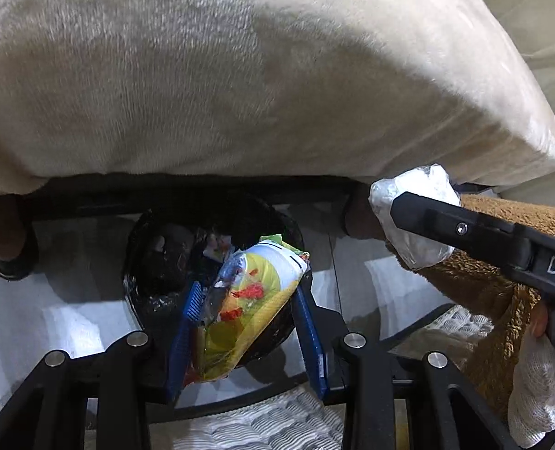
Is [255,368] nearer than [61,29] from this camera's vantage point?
No

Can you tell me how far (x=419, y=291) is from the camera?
2.341 feet

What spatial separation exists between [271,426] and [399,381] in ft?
0.98

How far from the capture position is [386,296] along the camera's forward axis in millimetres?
655

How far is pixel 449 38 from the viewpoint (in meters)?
0.13

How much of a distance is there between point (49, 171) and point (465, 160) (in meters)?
0.39

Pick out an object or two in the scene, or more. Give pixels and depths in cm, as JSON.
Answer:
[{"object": "plush cream blanket", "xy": [200, 61], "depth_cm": 9.1}, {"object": "black-lined bin", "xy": [154, 272], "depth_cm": 40.7}, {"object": "glossy yellow wrapper", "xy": [251, 300], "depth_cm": 9.0}]

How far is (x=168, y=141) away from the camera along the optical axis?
0.14 metres

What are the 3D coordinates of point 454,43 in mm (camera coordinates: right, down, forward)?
(119, -115, 130)

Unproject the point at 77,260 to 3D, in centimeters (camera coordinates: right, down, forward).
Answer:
(-33.3, 6.3, 38.7)

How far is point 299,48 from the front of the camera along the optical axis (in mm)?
97

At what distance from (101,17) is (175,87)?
0.04 m

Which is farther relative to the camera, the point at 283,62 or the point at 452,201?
the point at 452,201

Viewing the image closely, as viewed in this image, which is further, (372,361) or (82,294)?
(82,294)

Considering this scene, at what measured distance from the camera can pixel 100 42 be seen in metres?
0.07

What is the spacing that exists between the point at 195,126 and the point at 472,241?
0.465ft

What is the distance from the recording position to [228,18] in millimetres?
78

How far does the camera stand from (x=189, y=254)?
0.44m
